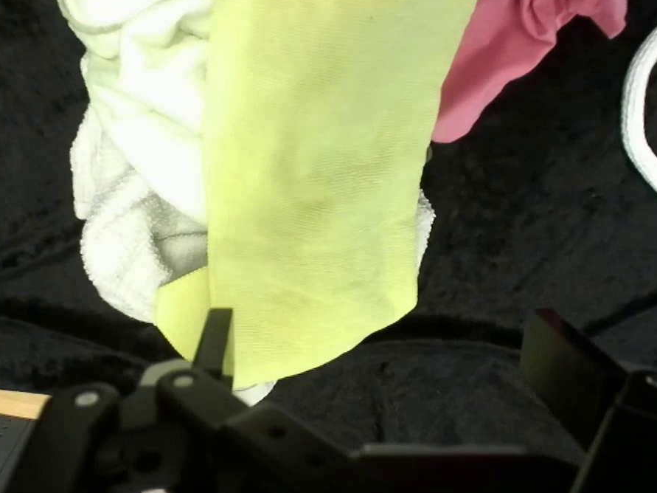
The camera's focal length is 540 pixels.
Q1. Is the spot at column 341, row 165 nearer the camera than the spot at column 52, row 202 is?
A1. Yes.

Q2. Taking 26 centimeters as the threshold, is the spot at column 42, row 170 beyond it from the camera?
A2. Yes.

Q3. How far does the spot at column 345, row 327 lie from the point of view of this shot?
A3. 36.9 centimeters.

